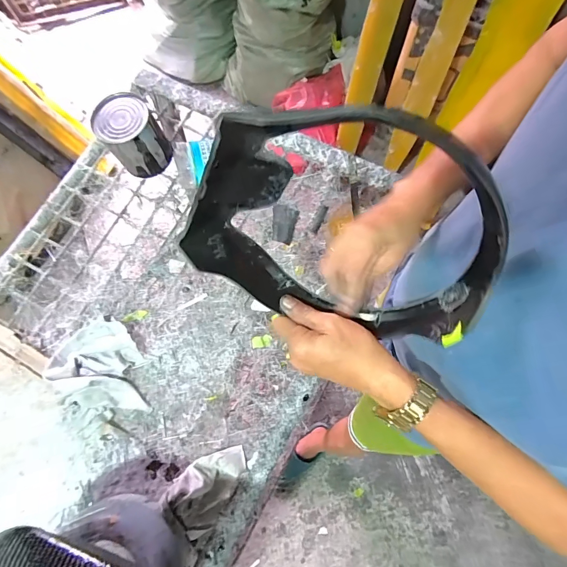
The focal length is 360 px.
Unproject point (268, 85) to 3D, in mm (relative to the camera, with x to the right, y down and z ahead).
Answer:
(-66, -853, 1558)

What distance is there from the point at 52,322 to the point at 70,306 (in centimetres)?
3.9

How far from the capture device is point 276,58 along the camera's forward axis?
1472 mm

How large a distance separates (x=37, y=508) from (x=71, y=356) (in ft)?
0.732

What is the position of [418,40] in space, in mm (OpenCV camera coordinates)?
(447, -804, 1193)

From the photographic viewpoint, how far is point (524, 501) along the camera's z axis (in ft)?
0.934

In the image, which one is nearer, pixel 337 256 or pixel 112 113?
pixel 337 256

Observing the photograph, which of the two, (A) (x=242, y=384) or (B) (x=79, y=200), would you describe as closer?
(A) (x=242, y=384)

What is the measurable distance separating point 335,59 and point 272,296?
1493mm

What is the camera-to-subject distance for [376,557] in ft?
3.658

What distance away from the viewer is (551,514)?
0.276 m

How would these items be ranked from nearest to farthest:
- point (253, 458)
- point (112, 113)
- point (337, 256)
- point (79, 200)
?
point (337, 256), point (253, 458), point (112, 113), point (79, 200)

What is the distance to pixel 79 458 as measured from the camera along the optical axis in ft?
1.812

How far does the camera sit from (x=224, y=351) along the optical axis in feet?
1.972

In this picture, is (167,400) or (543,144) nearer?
(543,144)

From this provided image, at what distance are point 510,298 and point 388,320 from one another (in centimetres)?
11.5

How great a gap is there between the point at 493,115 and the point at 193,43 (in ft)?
5.382

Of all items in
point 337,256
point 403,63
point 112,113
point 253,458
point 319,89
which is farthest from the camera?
point 319,89

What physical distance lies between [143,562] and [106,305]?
1.263 ft

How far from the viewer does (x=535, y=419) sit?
10.60 inches

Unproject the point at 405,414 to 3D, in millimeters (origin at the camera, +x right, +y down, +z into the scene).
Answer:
(107, 114, 315)

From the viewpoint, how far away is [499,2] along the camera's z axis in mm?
885

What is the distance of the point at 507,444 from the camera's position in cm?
29.9
